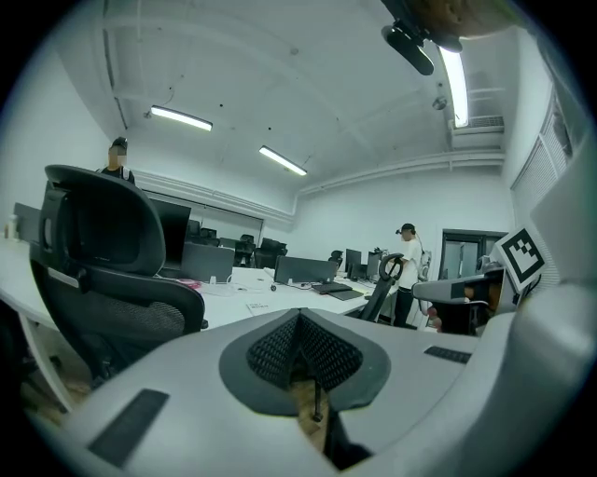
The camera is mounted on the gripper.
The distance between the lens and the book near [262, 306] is 0.68 m.
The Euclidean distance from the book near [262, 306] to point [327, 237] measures 3.01 m.
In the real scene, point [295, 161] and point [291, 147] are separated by 0.51 m, point to point.
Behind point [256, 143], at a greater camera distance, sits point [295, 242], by 1.51 m.
